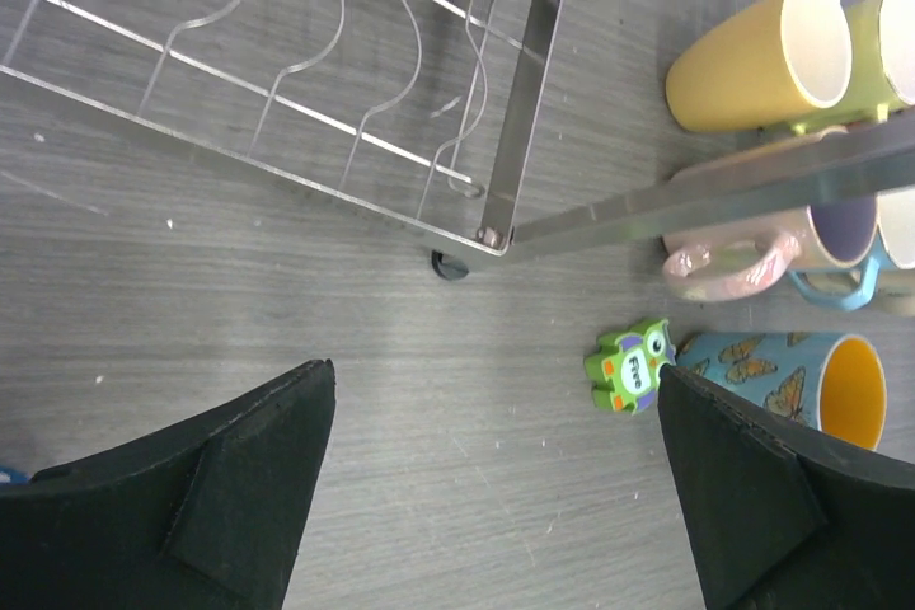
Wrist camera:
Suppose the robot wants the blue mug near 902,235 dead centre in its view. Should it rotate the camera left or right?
right
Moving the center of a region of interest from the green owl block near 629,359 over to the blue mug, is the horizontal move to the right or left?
right
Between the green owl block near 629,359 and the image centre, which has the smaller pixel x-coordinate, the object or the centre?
the centre
